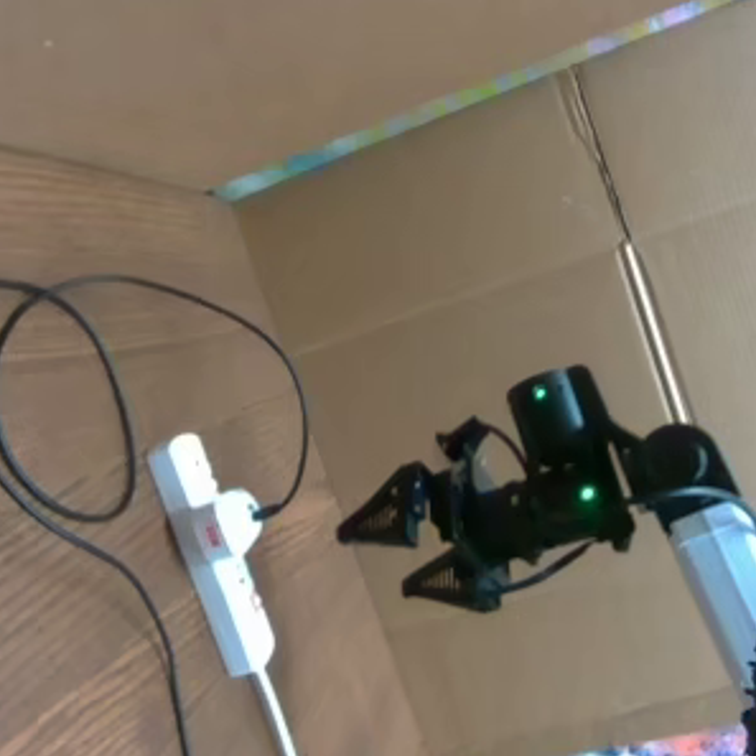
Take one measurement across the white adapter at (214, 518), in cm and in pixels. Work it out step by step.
Actual span ≈ 20.5 cm
Endpoints: (185, 437), (267, 664)
Span in the image = √((267 - 185)² + (664 - 437)²) = 241 px
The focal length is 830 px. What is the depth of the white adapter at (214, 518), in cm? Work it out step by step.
Depth = focal length × actual span / span in the image = 830 × 20.5 / 241 = 70.6 cm
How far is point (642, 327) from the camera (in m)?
0.977
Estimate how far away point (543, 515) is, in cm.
60.5
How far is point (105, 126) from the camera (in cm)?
66.1
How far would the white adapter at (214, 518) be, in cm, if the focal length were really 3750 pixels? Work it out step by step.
Depth = focal length × actual span / span in the image = 3750 × 20.5 / 241 = 319.0 cm
